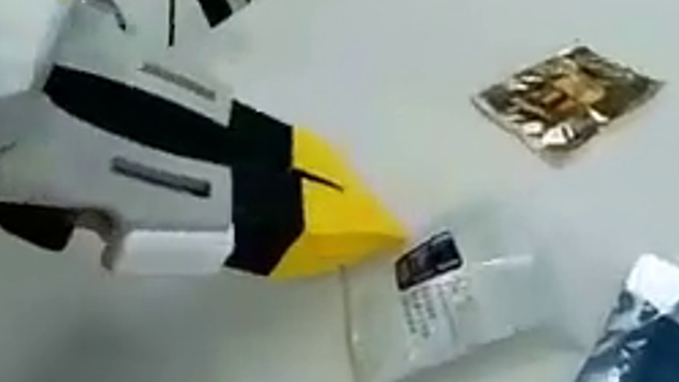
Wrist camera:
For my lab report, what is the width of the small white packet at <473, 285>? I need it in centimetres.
About 6.5 centimeters.

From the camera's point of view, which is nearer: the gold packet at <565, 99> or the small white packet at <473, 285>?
The small white packet.

